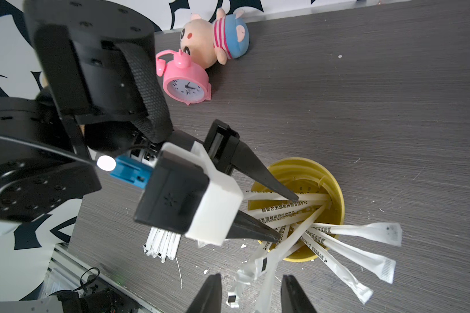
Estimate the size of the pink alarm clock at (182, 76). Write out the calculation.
Real size ≈ 12.3 cm
Edges: (176, 51), (189, 103)
Size in the image = √((189 − 176)² + (103 − 51)²) = 54 px
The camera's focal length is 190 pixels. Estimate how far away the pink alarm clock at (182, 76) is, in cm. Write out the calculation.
Distance from the camera = focal length × real size ÷ size in the image = 190 × 12.3 ÷ 54 = 43.3 cm
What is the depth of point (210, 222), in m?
0.099
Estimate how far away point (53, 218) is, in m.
0.624
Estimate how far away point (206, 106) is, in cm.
50.9
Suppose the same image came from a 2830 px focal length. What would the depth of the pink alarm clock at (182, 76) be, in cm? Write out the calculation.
Distance from the camera = focal length × real size ÷ size in the image = 2830 × 12.3 ÷ 54 = 644.6 cm
